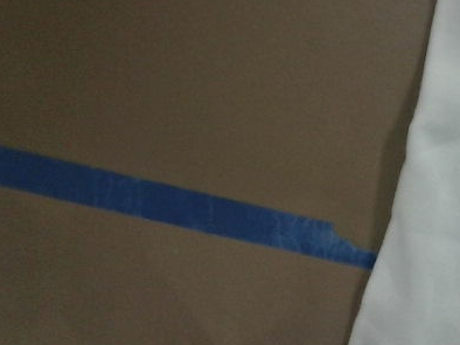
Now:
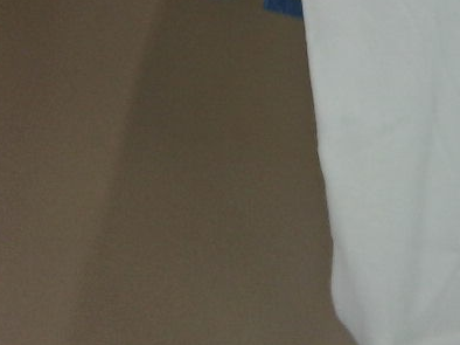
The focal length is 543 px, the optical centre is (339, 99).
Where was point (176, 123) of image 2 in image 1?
out of view
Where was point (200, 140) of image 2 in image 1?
out of view
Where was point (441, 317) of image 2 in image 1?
out of view
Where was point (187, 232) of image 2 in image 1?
out of view
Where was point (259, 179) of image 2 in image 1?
out of view
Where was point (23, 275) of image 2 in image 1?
out of view
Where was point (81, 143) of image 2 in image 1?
out of view
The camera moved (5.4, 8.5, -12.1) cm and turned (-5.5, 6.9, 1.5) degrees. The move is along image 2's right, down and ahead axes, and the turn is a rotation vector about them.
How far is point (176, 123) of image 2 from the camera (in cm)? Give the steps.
Match in image 1: out of view, so can't triangulate
Depth by eye ~ 26.9 cm
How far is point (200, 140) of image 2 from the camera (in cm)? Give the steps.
Match in image 1: out of view, so can't triangulate
Depth by eye ~ 27.2 cm
